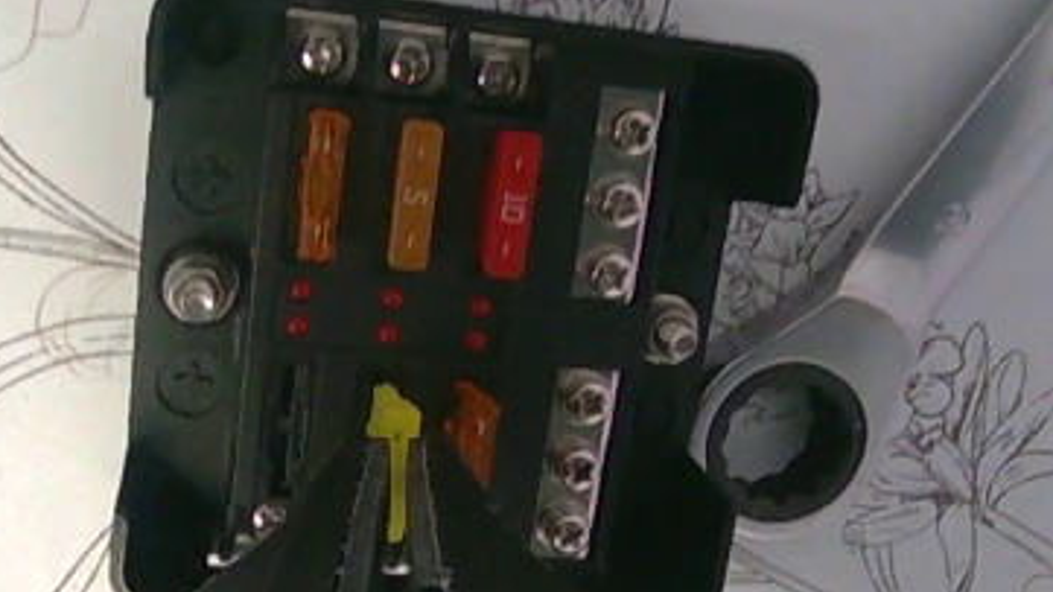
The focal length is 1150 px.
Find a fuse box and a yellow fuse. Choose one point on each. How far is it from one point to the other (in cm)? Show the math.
Fuse box: pixel (456, 202), depth: about 15.9 cm
Yellow fuse: pixel (418, 150), depth: about 15.5 cm
Difference in the image plane: about 0.9 cm
Depth difference = 15.9 - 15.5 = 0.4 cm
Total distance = sqrt(difference in the image plane^2 + depth difference^2) = sqrt(0.9^2 + 0.4^2) = 1.0 cm
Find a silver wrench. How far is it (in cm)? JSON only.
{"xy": [847, 345], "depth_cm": 18.6}
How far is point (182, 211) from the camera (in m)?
0.16
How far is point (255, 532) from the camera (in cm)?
16.5
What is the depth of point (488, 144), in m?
0.16
